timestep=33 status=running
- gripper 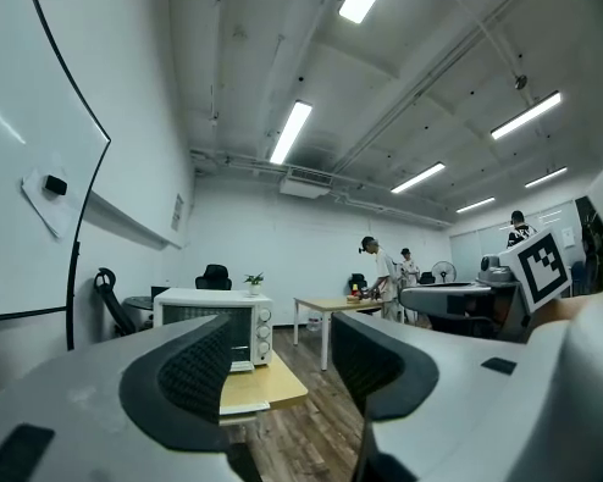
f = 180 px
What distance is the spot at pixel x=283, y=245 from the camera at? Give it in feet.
The range from the camera to the spot at pixel x=283, y=245 is 12.1 ft.
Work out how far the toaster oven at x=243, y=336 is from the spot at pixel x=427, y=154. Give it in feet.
The direct distance between the toaster oven at x=243, y=336 and the spot at pixel x=427, y=154 works out to 15.1 ft.
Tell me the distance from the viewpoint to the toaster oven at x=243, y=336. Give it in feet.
The toaster oven at x=243, y=336 is at a depth of 2.0 ft.
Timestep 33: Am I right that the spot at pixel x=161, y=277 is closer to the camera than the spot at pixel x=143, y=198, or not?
no
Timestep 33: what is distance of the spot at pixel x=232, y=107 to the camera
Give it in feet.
The camera sees the spot at pixel x=232, y=107 at a depth of 6.6 ft.
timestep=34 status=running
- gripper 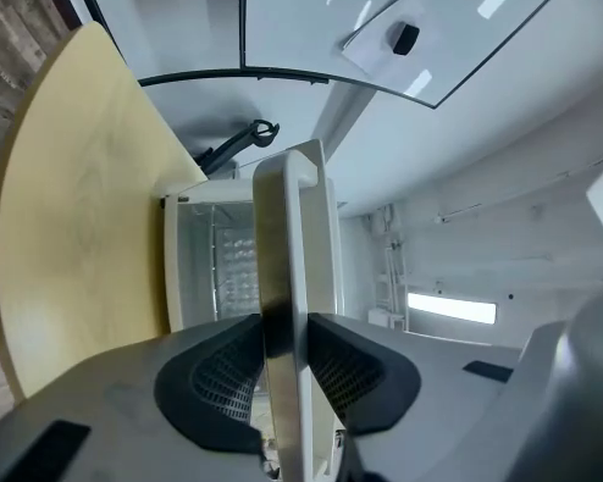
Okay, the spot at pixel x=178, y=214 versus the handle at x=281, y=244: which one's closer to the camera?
For the spot at pixel x=178, y=214 versus the handle at x=281, y=244, closer to the camera is the handle at x=281, y=244.
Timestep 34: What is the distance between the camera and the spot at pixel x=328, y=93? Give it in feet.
The estimated depth of the spot at pixel x=328, y=93 from the camera is 2.9 ft.
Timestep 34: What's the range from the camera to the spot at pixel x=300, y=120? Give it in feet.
Along the camera's viewing axis, the spot at pixel x=300, y=120 is 3.6 ft out.
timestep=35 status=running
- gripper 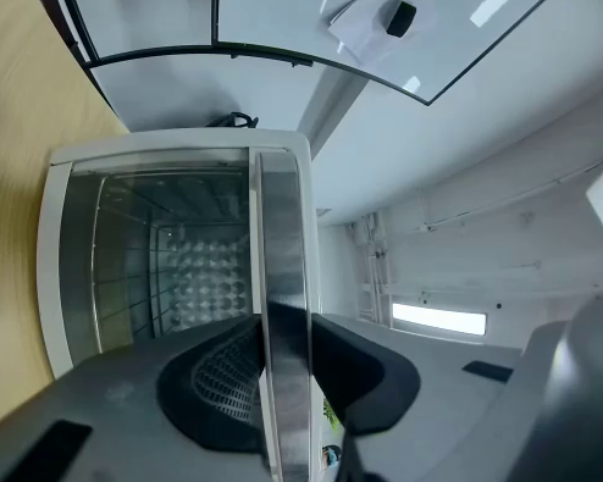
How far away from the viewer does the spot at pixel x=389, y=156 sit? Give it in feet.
From the viewpoint of this photo, the spot at pixel x=389, y=156 is 4.2 ft away.
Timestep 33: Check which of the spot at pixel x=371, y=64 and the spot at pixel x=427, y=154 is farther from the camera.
Of the spot at pixel x=371, y=64 and the spot at pixel x=427, y=154, the one sitting further away is the spot at pixel x=427, y=154.
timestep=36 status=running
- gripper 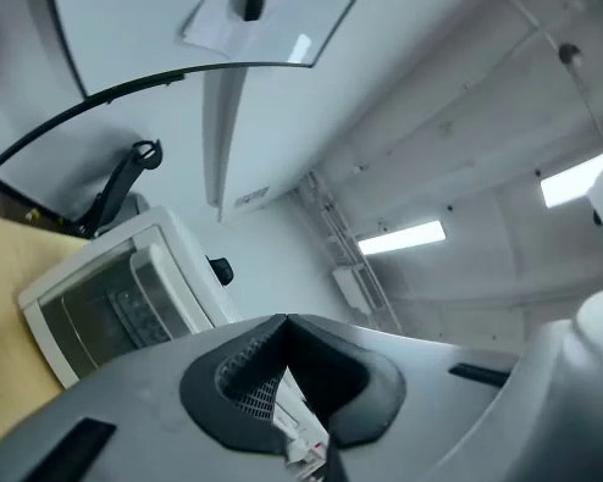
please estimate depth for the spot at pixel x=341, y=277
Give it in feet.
The range from the camera to the spot at pixel x=341, y=277 is 10.9 ft.
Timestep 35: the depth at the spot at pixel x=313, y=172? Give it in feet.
The distance from the camera to the spot at pixel x=313, y=172 is 4.8 ft.
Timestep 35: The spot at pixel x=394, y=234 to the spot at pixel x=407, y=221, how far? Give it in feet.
The real-world distance between the spot at pixel x=394, y=234 and the spot at pixel x=407, y=221 is approximately 0.8 ft.
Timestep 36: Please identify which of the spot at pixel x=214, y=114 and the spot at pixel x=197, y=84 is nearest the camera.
Of the spot at pixel x=214, y=114 and the spot at pixel x=197, y=84, the lower depth value goes to the spot at pixel x=197, y=84.
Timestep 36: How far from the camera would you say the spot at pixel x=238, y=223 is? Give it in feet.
The spot at pixel x=238, y=223 lies at roughly 9.8 ft from the camera.
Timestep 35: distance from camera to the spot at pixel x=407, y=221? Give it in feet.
Seen from the camera, the spot at pixel x=407, y=221 lies at a depth of 7.6 ft.
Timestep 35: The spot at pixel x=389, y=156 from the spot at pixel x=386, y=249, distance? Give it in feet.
The spot at pixel x=389, y=156 and the spot at pixel x=386, y=249 sit about 5.2 ft from each other.
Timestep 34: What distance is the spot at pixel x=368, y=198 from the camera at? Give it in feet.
Looking through the camera, the spot at pixel x=368, y=198 is about 8.0 ft away.
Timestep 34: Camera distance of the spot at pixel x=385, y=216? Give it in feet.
Seen from the camera, the spot at pixel x=385, y=216 lies at a depth of 9.6 ft.
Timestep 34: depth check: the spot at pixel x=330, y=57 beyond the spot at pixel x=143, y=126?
yes
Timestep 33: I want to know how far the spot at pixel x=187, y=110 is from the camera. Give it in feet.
The camera sees the spot at pixel x=187, y=110 at a depth of 5.7 ft.
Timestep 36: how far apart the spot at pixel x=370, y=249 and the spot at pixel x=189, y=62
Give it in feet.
The real-world distance between the spot at pixel x=370, y=249 and the spot at pixel x=189, y=62 is approximately 8.2 ft.
